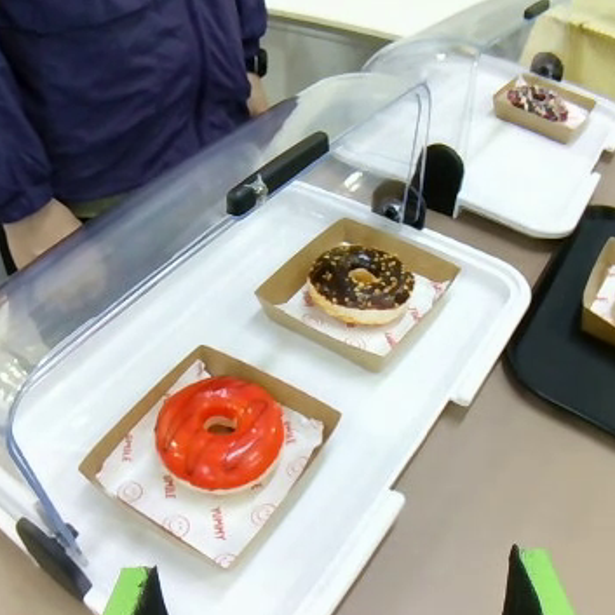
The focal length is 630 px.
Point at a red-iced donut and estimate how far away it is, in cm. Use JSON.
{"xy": [220, 429], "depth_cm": 44.7}
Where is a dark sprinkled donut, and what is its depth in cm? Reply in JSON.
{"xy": [340, 267], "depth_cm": 55.2}
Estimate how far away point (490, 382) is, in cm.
51.4
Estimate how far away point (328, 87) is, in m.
0.48
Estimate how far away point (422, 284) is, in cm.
57.0
